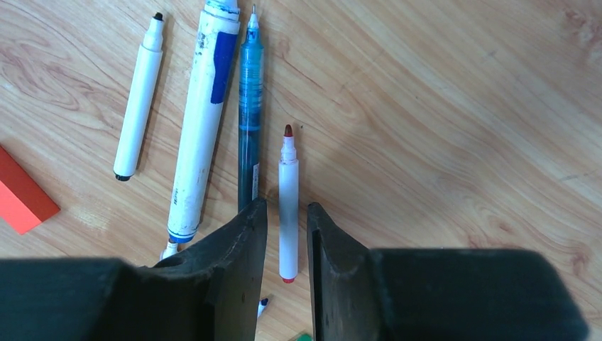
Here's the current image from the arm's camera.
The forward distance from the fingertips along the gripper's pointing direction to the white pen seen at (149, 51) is 0.035 metres.
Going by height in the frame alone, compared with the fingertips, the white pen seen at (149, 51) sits higher.
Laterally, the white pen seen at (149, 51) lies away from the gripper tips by 0.055 metres left.
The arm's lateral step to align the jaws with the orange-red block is 0.147 metres left.
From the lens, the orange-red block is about 0.171 metres away.
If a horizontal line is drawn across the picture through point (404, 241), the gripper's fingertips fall above it.
